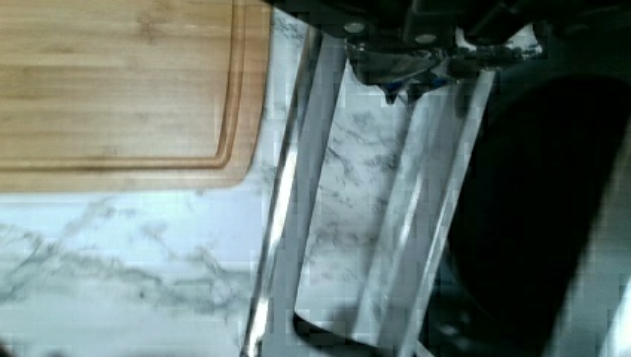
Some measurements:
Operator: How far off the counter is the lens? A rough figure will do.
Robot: 34 centimeters
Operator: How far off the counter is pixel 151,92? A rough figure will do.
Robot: 2 centimeters
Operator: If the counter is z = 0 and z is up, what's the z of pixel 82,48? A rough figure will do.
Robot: 2 centimeters
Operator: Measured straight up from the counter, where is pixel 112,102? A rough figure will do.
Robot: 2 centimeters
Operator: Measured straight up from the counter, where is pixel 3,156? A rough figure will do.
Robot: 2 centimeters
